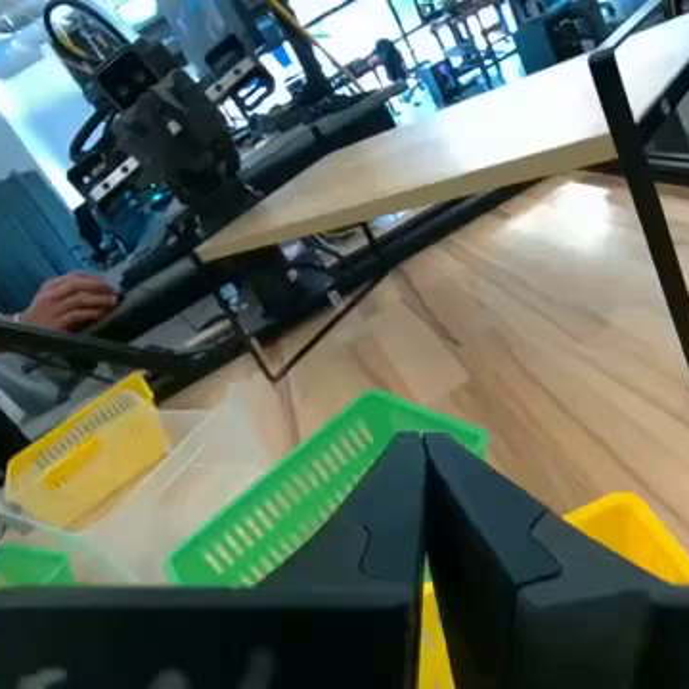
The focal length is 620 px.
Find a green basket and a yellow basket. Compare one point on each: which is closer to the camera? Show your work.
Green basket: at (22, 565), depth: about 43.9 cm
Yellow basket: at (108, 443), depth: about 57.1 cm
Comparison: 43.9 < 57.1
Closer to the camera: green basket
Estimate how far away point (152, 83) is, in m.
0.529
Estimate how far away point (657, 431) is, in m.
0.315
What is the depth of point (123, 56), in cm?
51.8
